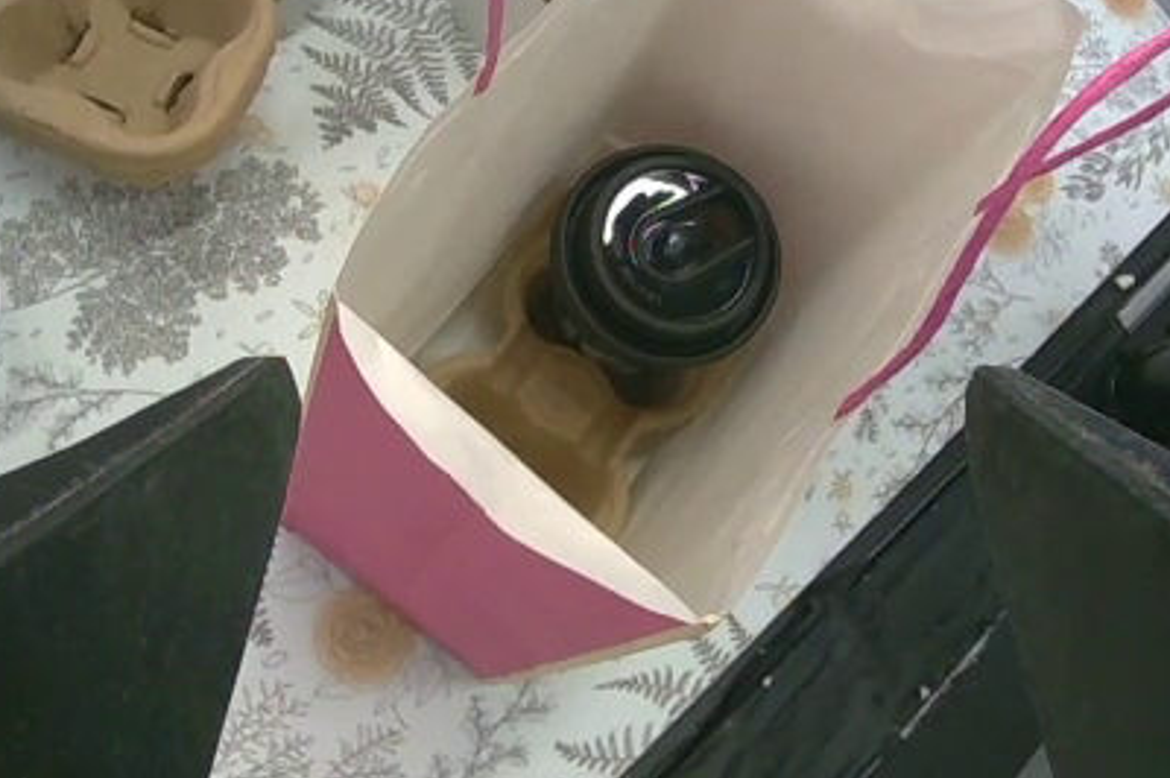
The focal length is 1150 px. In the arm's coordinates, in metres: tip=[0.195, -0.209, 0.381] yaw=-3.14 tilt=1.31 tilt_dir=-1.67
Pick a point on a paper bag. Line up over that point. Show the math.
Paper bag: pixel (826, 27)
Going straight down, the gripper lands at: (309, 631)
Error right in the image: about 0.123 m
Error up in the image: about 0.181 m
Image right, in the arm's axes = (cos(yaw), sin(yaw)) = (cos(-3.14), sin(-3.14)) = (-1.000, -0.002)
Image up, in the arm's axes = (-sin(yaw), cos(yaw)) = (0.002, -1.000)
Move = error right * image right + error up * image up = 0.123 * (-1.000, -0.002) + 0.181 * (0.002, -1.000) = (-0.123, -0.181) m
Goal = tip + move = (0.195, -0.209) + (-0.123, -0.181) = (0.072, -0.390) m
Length of the move = sqrt((-0.123)^2 + (-0.181)^2) = 0.219 m
Lined up before the move (within 0.02 m)? 0.219 >= 0.02, so no
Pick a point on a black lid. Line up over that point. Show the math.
Black lid: pixel (665, 247)
Going straight down, the gripper lands at: (309, 631)
Error right in the image: about 0.098 m
Error up in the image: about 0.130 m
Image right, in the arm's axes = (cos(yaw), sin(yaw)) = (cos(-3.14), sin(-3.14)) = (-1.000, -0.002)
Image up, in the arm's axes = (-sin(yaw), cos(yaw)) = (0.002, -1.000)
Move = error right * image right + error up * image up = 0.098 * (-1.000, -0.002) + 0.130 * (0.002, -1.000) = (-0.098, -0.130) m
Goal = tip + move = (0.195, -0.209) + (-0.098, -0.130) = (0.097, -0.339) m
Length of the move = sqrt((-0.098)^2 + (-0.130)^2) = 0.163 m
Lined up before the move (within 0.02 m)? 0.163 >= 0.02, so no
